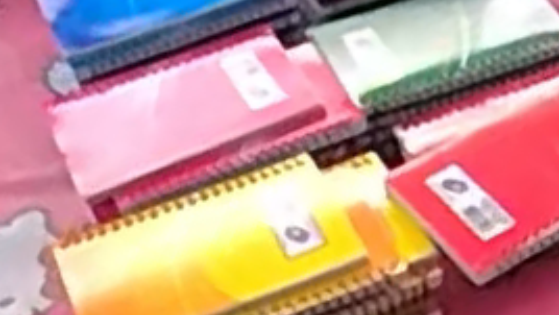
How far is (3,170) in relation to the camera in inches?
30.74

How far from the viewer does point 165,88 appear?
2.426ft

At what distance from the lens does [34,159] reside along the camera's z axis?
2.563 feet

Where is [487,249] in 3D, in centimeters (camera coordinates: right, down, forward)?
(9.7, 4.3, 62.6)

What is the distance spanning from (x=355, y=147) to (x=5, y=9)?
0.30 metres

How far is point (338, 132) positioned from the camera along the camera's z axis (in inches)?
27.67

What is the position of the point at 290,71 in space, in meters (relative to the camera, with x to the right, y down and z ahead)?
(0.006, -0.047, 0.737)

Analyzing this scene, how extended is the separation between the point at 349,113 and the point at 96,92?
0.475 ft

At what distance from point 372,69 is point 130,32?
5.62 inches

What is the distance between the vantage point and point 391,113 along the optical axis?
0.71 meters

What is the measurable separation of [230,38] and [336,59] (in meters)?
0.06

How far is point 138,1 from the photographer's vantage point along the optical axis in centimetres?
81.4

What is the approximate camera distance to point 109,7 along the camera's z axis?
0.82 meters

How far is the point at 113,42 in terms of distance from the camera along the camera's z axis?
0.78 metres

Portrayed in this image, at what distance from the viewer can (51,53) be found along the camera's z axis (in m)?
0.85

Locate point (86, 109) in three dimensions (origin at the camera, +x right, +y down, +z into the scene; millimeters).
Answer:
(-104, -26, 742)
